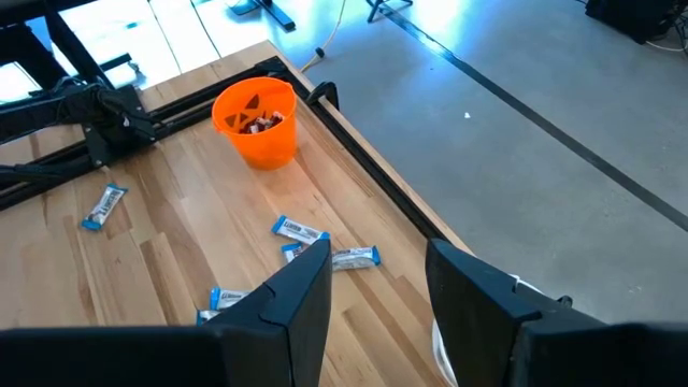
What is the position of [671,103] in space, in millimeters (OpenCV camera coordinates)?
(1778, -498, 1916)

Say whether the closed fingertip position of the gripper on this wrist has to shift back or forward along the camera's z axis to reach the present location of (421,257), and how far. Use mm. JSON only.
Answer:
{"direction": "forward", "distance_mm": 453}

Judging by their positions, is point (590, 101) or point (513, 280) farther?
point (590, 101)

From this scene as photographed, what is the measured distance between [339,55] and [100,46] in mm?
1645

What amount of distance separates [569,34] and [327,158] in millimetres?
2427

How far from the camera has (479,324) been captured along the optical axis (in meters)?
0.071

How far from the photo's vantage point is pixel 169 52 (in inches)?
90.52

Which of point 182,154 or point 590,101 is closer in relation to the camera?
point 182,154

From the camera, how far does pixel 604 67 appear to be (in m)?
2.108

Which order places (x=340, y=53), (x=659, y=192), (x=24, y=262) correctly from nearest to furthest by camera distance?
(x=24, y=262)
(x=659, y=192)
(x=340, y=53)

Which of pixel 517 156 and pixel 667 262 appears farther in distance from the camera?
pixel 517 156

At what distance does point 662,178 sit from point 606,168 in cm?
24.2

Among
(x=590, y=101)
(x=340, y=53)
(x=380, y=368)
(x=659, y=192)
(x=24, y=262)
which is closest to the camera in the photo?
(x=380, y=368)

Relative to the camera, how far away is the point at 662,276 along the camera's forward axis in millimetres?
1385

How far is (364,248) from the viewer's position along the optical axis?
0.558m

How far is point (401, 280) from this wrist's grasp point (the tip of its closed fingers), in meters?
0.454

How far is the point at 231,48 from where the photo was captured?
7.863 ft

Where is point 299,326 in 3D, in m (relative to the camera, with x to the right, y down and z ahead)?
(-0.010, 0.025, 0.065)

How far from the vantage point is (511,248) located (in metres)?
1.486

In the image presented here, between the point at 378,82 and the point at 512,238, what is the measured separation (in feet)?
3.900

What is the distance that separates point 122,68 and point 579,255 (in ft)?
8.974

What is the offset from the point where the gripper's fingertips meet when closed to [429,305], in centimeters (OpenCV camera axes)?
(10.6, 14.9, 41.0)

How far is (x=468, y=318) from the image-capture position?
0.076 m

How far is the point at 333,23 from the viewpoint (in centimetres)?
250.0

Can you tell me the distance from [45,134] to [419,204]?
80.7 cm

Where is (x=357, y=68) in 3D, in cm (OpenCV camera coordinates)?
(4.0, -79.5, 220.9)

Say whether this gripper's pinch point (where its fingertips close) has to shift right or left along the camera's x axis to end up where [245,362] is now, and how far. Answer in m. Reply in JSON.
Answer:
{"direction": "left", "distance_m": 0.023}
